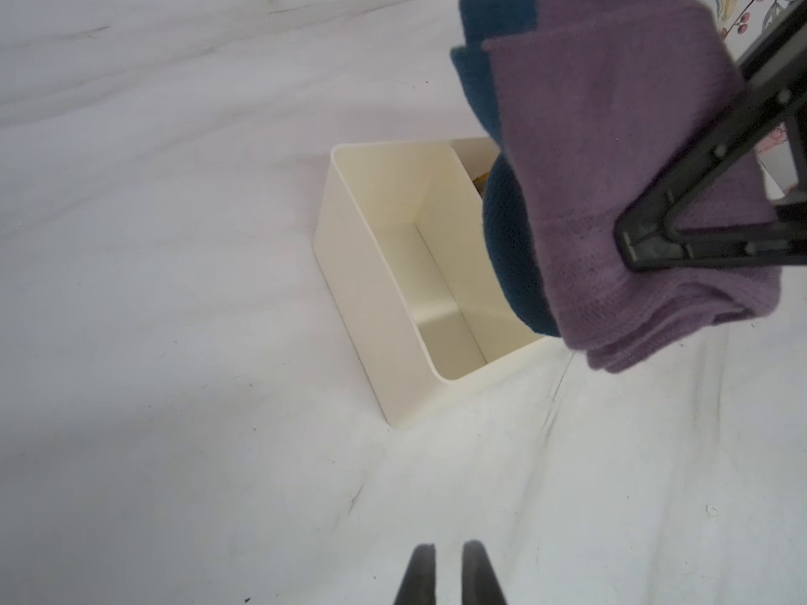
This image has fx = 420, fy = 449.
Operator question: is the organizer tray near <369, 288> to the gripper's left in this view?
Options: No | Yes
Yes
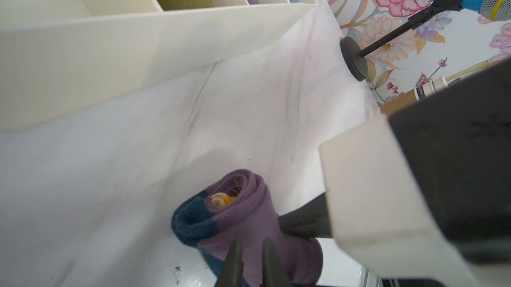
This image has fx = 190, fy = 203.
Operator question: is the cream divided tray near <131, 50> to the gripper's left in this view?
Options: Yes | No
Yes
